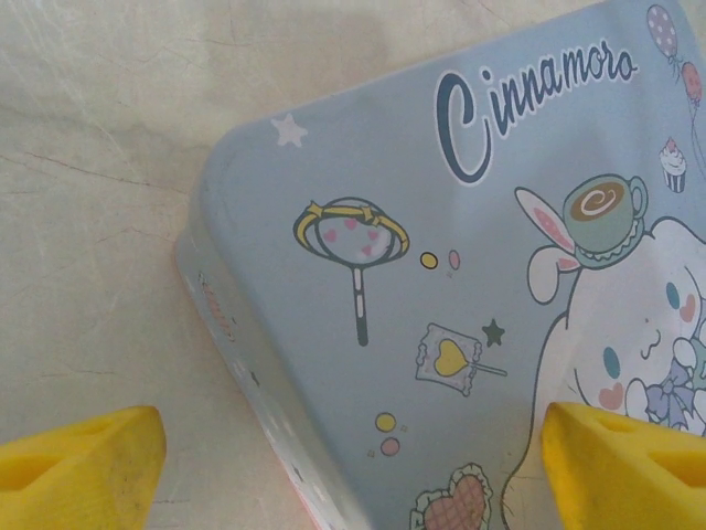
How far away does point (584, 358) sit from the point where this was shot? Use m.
0.100 m

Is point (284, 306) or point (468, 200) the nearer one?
point (284, 306)

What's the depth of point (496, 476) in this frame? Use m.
0.084 m

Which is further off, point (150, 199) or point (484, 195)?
point (150, 199)

